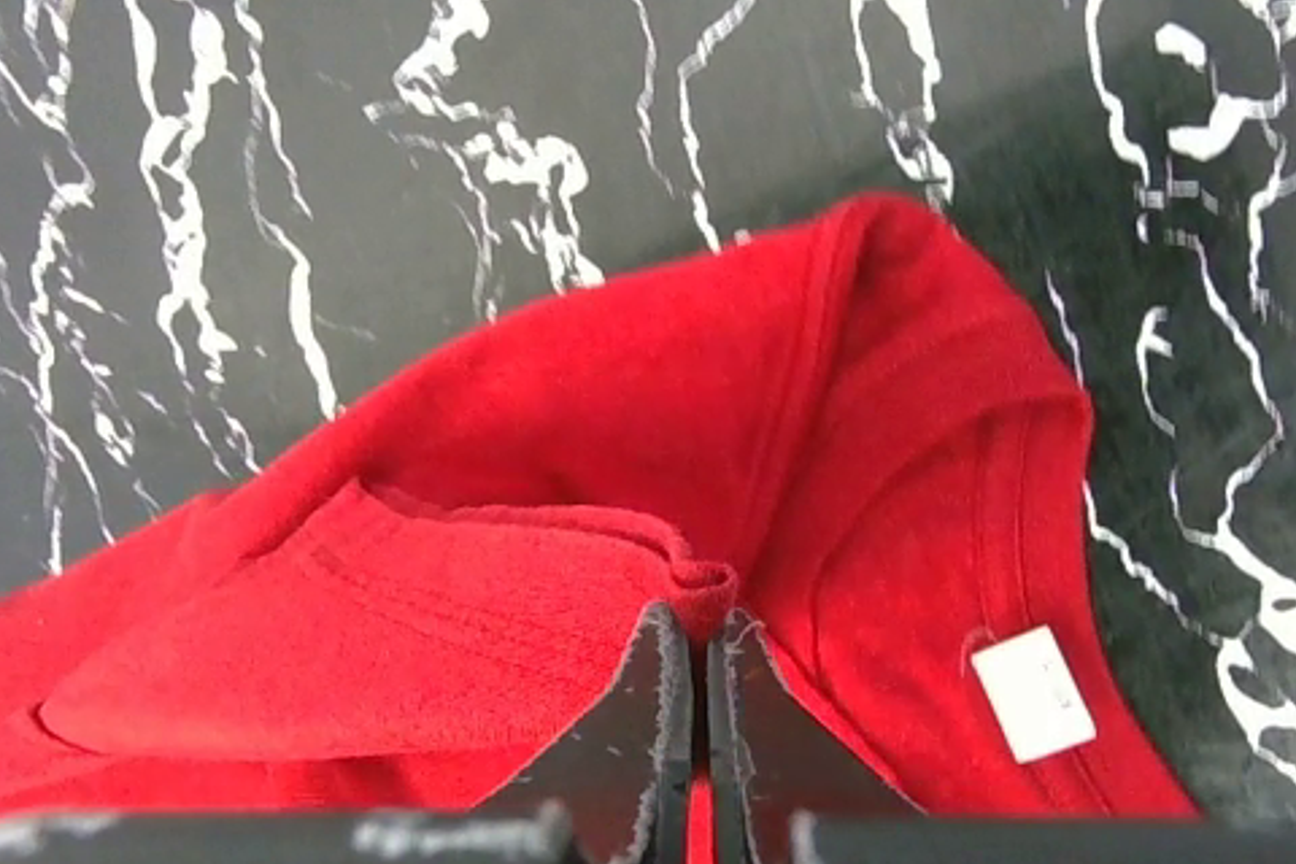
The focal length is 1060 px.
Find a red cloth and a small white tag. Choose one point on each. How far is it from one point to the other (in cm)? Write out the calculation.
Red cloth: pixel (819, 427), depth ~ 25.7 cm
Small white tag: pixel (1021, 670), depth ~ 24.4 cm
Difference in the image plane ~ 7.3 cm
Depth difference = 25.7 - 24.4 = 1.3 cm
Distance = sqrt(difference in the image plane**2 + depth difference**2) = sqrt(7.3**2 + 1.3**2) = 7.4 cm
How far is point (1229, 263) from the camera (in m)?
0.234
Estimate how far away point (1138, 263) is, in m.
0.241
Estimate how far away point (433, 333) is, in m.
0.310
